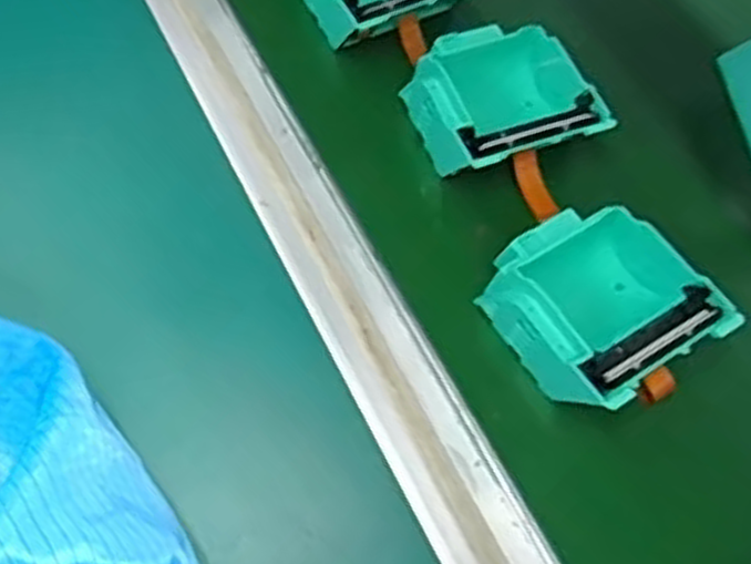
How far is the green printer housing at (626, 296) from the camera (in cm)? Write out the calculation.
Endpoints: (520, 363), (674, 248)
True size ~ 8.3 cm
Size in pixels = sqrt((674 - 520)**2 + (363 - 248)**2) = 192 px
Focal length ~ 890 px
Depth = focal length * true size / size in pixels = 890 * 8.3 / 192 = 38.5 cm
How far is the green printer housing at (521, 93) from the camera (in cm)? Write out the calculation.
Endpoints: (409, 120), (578, 68)
True size ~ 8.7 cm
Size in pixels = sqrt((578 - 409)**2 + (120 - 68)**2) = 177 px
Depth = focal length * true size / size in pixels = 890 * 8.7 / 177 = 43.7 cm
